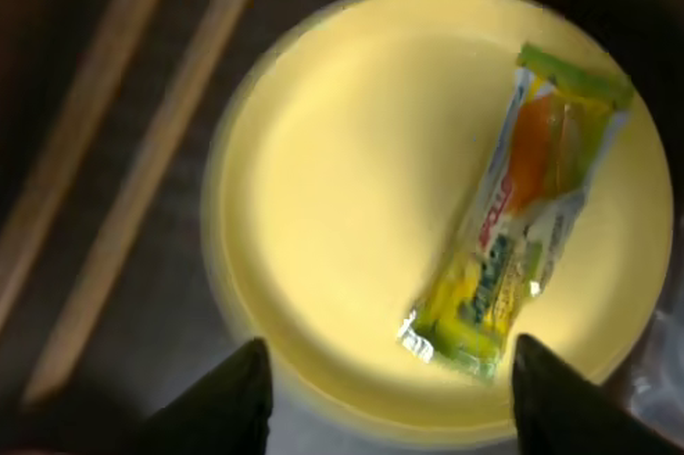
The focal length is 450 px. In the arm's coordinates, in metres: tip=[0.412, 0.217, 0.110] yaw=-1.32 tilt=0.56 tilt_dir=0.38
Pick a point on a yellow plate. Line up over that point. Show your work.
Yellow plate: at (361, 124)
Going straight down, the gripper lands at: (403, 318)
Offset right in the image ≈ -0.021 m
Offset up in the image ≈ 0.089 m
Image right, in the arm's axes = (cos(yaw), sin(yaw)) = (cos(-1.32), sin(-1.32)) = (0.248, -0.969)
Image up, in the arm's axes = (-sin(yaw), cos(yaw)) = (0.969, 0.248)
Move = offset right · image right + offset up · image up = -0.021 · (0.248, -0.969) + 0.089 · (0.969, 0.248) = (0.081, 0.042) m
Target = tip + move = (0.412, 0.217) + (0.081, 0.042) = (0.493, 0.259) m
Length of the move = √(0.081² + 0.042²) = 0.091 m
Lined up already (within 0.02 m)? 0.091 ≥ 0.02, so no
